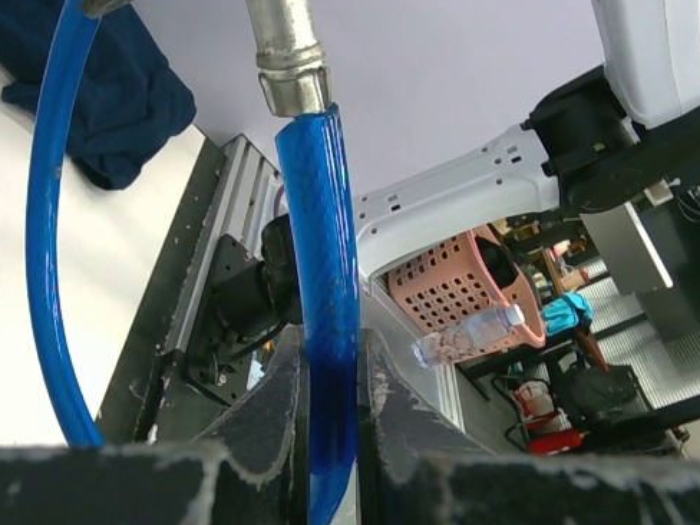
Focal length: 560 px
Query: how far the spot at <628, 115> from the spot at <142, 412>
A) 6.5 cm B) 23.1 cm C) 43.7 cm D) 12.2 cm
Result: C) 43.7 cm
Query: depth of the spot at <517, 383>
A) 426.0 cm B) 221.3 cm
Result: A) 426.0 cm
Query: Depth estimate for the spot at <263, 201>, please.
A) 31.2 cm B) 75.7 cm C) 48.6 cm D) 20.0 cm
Result: B) 75.7 cm
Query: Let me know the depth of the spot at <352, 294>.
A) 11.9 cm B) 30.0 cm C) 18.9 cm
Result: A) 11.9 cm
Query: Depth to the spot at <608, 342>, please.
A) 689.7 cm B) 423.4 cm
Result: B) 423.4 cm
Query: Along the viewing direction, how far away is the spot at <142, 412>?
A) 44.5 cm B) 83.2 cm
Result: A) 44.5 cm
